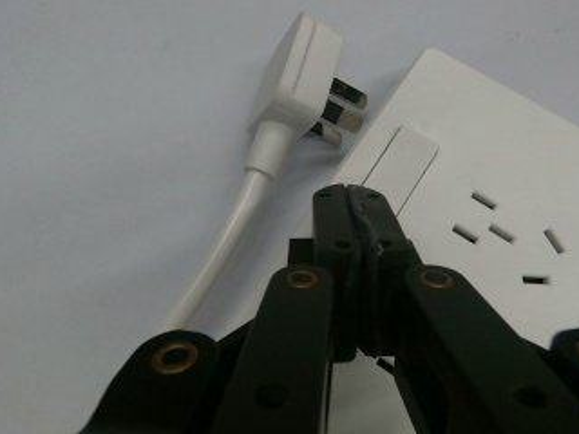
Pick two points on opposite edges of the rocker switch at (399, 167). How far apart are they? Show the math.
Real span ≈ 1.3 cm
Opposite edges: (381, 156), (417, 179)
Span in pixels = √((417 − 381)² + (179 − 156)²) = 43 px
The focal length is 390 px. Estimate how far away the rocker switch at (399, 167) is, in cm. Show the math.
Depth = focal length × real span / span in pixels = 390 × 1.3 / 43 = 11.8 cm
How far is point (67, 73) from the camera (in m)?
0.155
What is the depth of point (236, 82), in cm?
15.7
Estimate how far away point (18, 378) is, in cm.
12.2
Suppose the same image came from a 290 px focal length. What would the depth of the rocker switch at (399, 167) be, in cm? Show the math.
Depth = focal length × real span / span in pixels = 290 × 1.3 / 43 = 8.8 cm
